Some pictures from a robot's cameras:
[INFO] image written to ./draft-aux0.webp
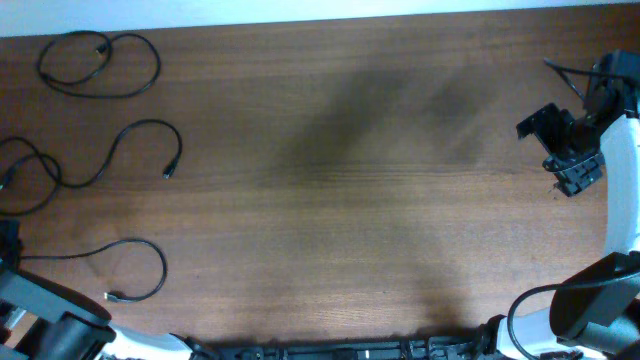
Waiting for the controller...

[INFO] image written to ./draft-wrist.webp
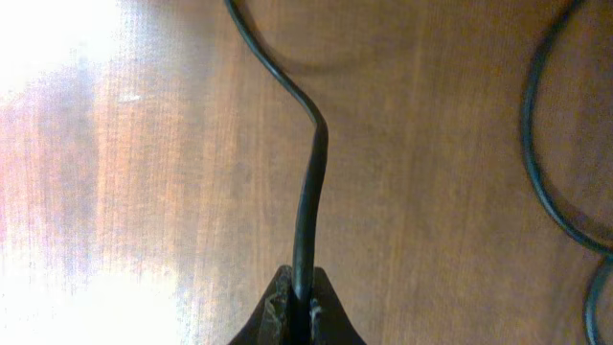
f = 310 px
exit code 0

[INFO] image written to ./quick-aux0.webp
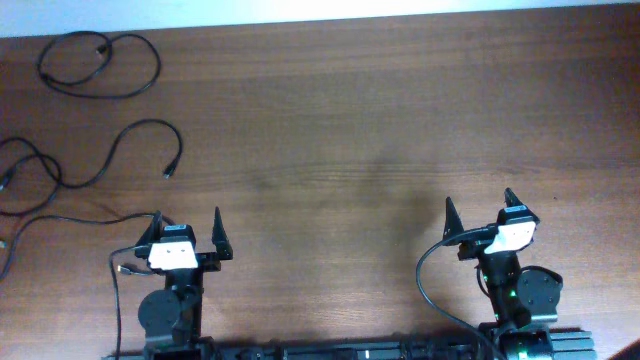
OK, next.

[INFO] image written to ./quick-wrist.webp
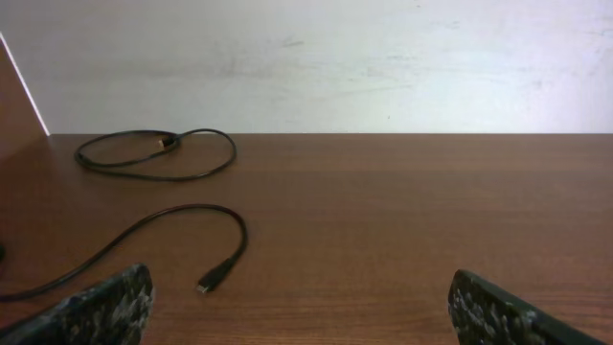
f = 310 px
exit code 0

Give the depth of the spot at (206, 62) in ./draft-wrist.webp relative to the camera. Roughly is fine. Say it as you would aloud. Nineteen centimetres.
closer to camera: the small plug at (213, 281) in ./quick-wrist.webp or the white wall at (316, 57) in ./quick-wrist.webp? The small plug.
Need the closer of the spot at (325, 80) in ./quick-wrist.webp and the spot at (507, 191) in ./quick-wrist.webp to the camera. The spot at (507, 191) in ./quick-wrist.webp.
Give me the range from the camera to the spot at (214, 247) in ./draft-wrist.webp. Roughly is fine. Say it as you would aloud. Twenty centimetres.
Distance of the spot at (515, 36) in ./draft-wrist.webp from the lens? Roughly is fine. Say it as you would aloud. Eighteen centimetres.
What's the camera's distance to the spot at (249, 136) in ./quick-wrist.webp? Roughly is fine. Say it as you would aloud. Sixty-two centimetres.
